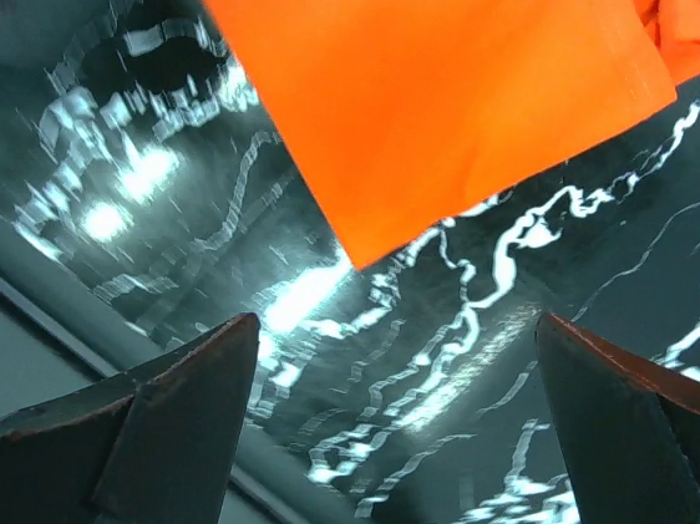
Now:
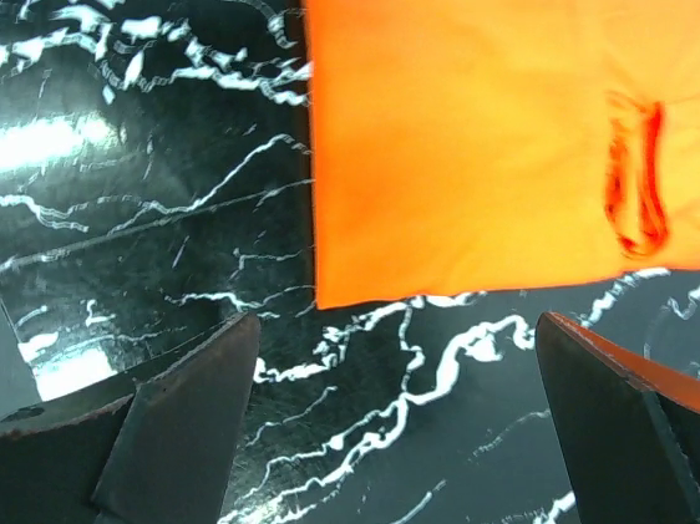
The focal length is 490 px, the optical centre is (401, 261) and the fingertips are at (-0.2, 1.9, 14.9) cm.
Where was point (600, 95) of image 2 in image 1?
out of view
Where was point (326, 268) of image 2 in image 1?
[345, 237]
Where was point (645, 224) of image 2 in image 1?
out of view
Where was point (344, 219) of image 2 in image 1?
[339, 186]
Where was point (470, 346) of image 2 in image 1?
[520, 238]
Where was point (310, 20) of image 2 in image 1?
[213, 10]
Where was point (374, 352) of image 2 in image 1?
[425, 281]
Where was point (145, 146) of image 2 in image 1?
[168, 198]
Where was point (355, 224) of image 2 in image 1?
[351, 186]
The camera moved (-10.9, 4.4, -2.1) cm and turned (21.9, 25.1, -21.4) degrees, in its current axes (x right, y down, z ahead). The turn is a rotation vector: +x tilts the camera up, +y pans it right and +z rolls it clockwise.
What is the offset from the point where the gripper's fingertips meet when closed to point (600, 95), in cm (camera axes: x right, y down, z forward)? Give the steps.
Same point in image 1: out of view, so can't triangulate
Depth by eye ≈ 29.4 cm
Right of the camera ≈ 12.1 cm
Down from the camera ≈ -10.1 cm
Offset = (right, down, depth) - fingertips = (12.1, -10.1, 29.4) - (-0.2, 1.9, 14.9) = (12.3, -12.0, 14.5) cm
Between the fingers? no
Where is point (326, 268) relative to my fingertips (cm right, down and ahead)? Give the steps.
Same point in image 1: (345, 237)
Lens distortion: small
Corrected for the turn = (345, 237) rotated by (-21.9, -25.1, 21.4) degrees = (69, 370)
Disparity in x = 69 - 326 = -257 px
Pixels from centre = 69 - 401 = -332 px
Depth = (focal length × move right - pixels from centre × move ahead) / disparity = (490 × (-10.9) - (-332) × (-2.1)) / (-257) = (-5341 - 697.2) / (-257) = -6038.2 / (-257) = 23.5 cm
Right of the camera = (x - centre x) × depth / focal length = (326 - 401) × 23.5 / 490 = -3.6 cm
Down from the camera = (y - centre y) × depth / focal length = (268 - 261) × 23.5 / 490 = 0.3 cm
Offset = (right, down, depth) - fingertips = (-3.6, 0.3, 23.5) - (-0.2, 1.9, 14.9) = (-3.4, -1.6, 8.6) cm
Between the fingers? no
